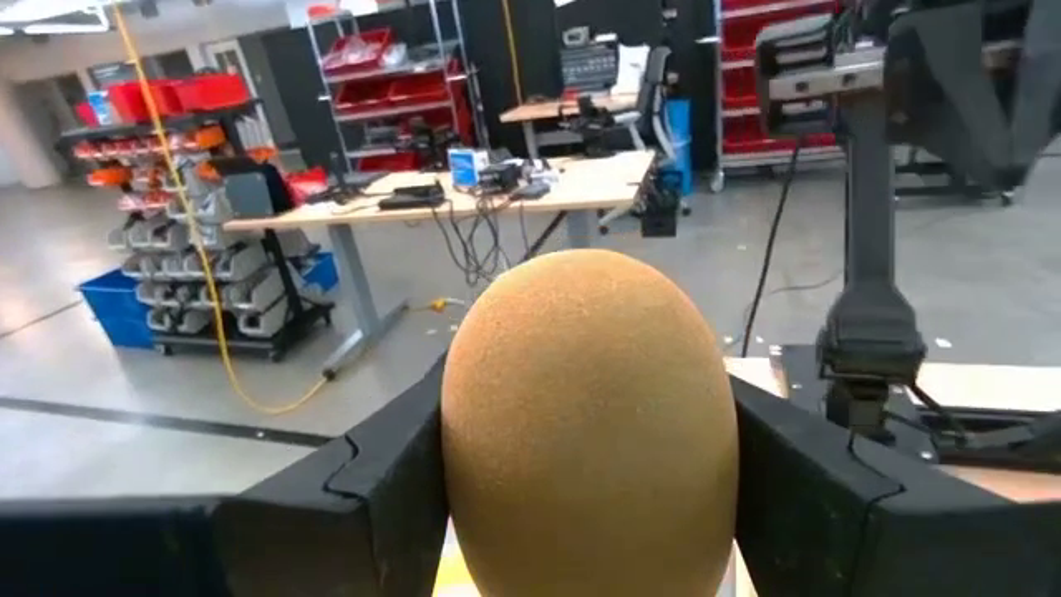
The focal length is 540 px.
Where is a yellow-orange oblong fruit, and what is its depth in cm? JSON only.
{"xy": [591, 417], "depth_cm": 6.6}
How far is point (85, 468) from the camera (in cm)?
218.0
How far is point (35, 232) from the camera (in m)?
5.184
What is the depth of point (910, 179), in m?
3.315
